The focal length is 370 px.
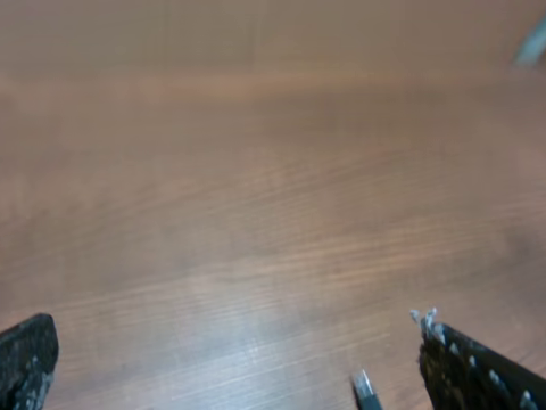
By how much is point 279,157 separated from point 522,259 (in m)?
0.33

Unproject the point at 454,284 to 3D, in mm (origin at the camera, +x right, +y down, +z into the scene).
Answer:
(200, 88, 425)

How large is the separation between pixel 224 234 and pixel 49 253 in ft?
0.57

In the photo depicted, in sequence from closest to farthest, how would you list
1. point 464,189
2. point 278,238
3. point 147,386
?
1. point 147,386
2. point 278,238
3. point 464,189

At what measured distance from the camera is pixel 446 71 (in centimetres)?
78.8

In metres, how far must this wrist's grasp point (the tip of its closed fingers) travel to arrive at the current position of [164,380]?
0.24

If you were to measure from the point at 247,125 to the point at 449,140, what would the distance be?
0.33 m

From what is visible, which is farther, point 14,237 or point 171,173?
point 171,173

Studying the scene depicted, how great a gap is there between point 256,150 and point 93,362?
315 mm

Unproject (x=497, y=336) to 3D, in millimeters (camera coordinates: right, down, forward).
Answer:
(228, 134, 392)

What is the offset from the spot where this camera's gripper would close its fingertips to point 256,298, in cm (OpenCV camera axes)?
(-0.9, 5.7, 26.2)

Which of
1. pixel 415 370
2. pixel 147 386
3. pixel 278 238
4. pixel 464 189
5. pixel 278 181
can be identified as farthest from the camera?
pixel 464 189

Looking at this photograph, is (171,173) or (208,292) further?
(171,173)

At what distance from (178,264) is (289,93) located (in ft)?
1.19

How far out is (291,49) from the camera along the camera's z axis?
0.65 m

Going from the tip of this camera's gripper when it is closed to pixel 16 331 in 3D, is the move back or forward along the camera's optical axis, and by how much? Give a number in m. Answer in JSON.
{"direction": "back", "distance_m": 0.019}

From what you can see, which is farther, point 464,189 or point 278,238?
point 464,189

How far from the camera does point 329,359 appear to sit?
1.101 feet

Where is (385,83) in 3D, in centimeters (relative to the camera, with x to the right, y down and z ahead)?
(20.4, -22.3, 69.6)

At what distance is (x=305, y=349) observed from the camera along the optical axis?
0.34 m

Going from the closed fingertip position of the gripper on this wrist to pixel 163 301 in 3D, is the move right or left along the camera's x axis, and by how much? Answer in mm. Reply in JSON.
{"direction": "left", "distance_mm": 93}

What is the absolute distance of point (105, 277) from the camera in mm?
335

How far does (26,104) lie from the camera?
1.511ft

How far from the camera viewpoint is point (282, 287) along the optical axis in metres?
0.37

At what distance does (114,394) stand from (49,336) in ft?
0.75

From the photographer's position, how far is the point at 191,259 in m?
0.37

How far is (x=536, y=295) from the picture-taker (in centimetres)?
44.1
